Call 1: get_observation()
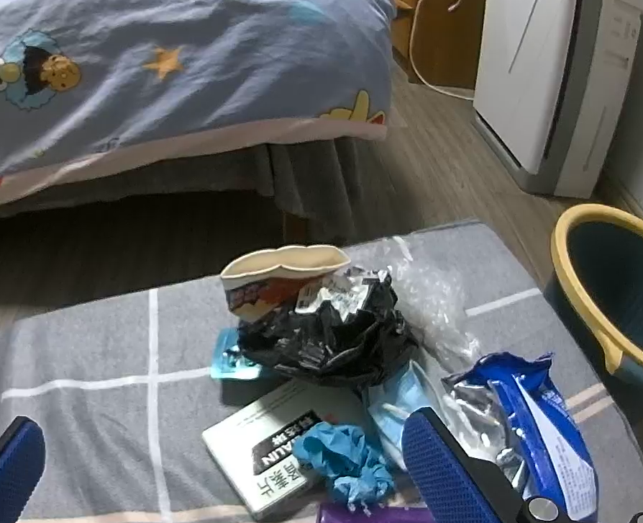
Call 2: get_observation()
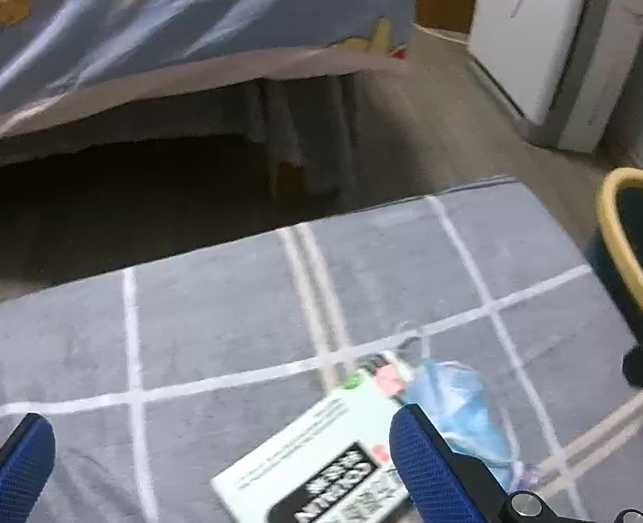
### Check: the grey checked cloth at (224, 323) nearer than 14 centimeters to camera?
No

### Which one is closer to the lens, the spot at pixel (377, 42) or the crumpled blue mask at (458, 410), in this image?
crumpled blue mask at (458, 410)

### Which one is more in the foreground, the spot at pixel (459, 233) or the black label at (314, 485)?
black label at (314, 485)

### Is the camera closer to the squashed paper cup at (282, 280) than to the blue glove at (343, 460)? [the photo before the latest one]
No

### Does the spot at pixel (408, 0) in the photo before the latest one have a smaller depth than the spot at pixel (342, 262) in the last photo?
No

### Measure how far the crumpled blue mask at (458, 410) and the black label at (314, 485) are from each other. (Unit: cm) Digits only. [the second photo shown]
8.3

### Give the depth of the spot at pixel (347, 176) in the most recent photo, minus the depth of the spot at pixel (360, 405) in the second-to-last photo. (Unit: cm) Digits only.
33.2

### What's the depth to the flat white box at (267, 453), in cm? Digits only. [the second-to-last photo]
26.9

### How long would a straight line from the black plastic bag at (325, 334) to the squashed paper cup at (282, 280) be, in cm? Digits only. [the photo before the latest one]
7.1

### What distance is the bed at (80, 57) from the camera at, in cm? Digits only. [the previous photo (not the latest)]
47.7

